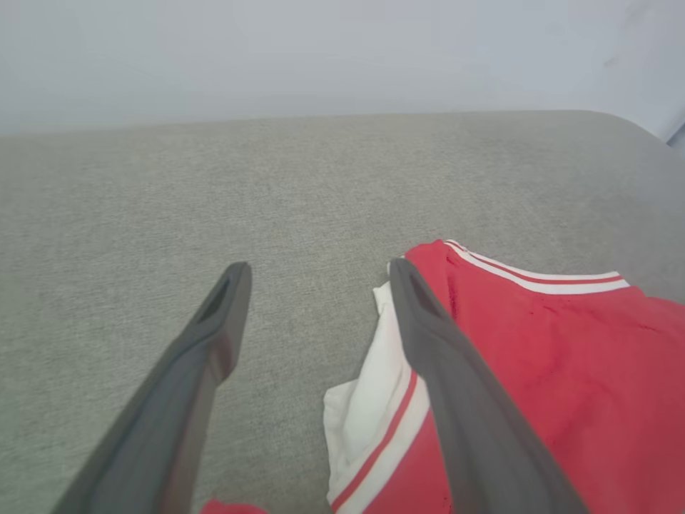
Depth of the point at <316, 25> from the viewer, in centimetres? The depth is 46.4 cm.
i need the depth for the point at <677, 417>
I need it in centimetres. The camera is 20.5 cm from the point at <677, 417>.
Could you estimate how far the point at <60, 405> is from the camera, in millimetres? 177 mm or so.
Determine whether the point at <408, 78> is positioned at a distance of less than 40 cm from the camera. no
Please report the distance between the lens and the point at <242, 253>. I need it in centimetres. Roughly 25.1 cm.
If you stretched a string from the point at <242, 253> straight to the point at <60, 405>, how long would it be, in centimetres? Straight line: 13.3 cm.
